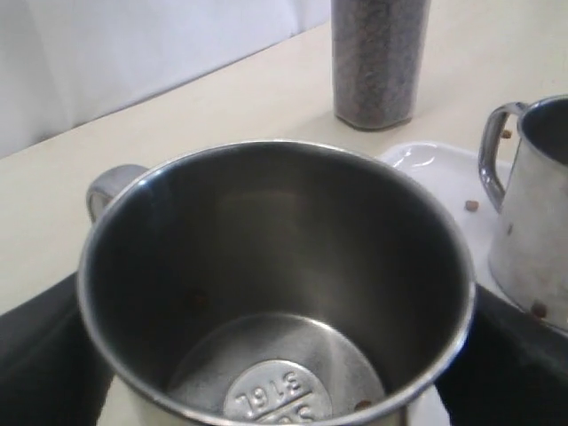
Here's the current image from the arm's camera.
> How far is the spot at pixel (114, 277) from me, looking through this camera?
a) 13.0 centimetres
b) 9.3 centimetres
b)
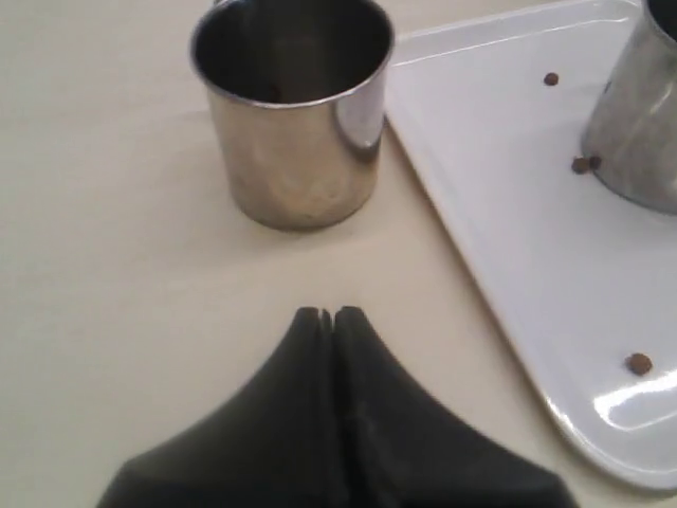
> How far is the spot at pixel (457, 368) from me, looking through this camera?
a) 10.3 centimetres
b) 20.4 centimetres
b)
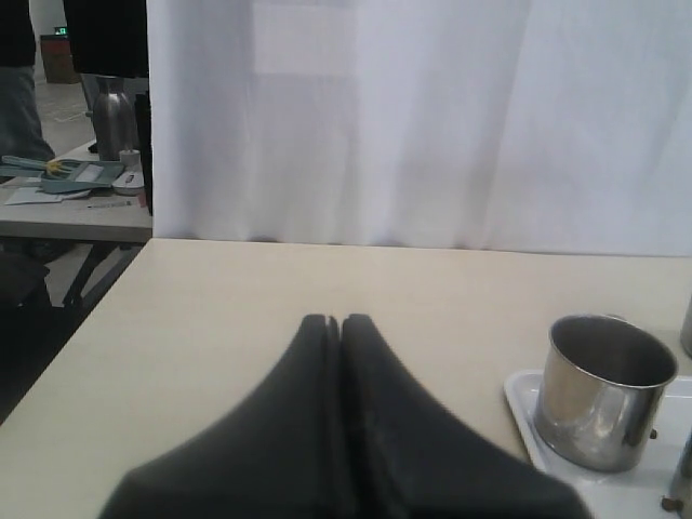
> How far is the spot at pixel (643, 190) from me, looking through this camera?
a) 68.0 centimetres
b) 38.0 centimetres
a)
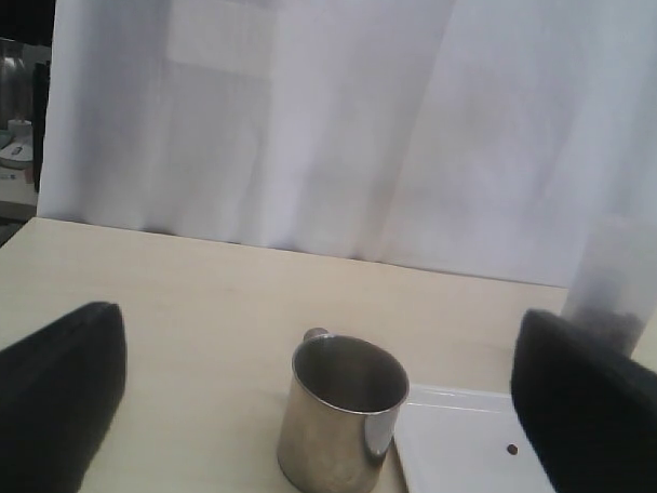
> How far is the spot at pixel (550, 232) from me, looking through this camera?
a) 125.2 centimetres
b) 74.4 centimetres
b)
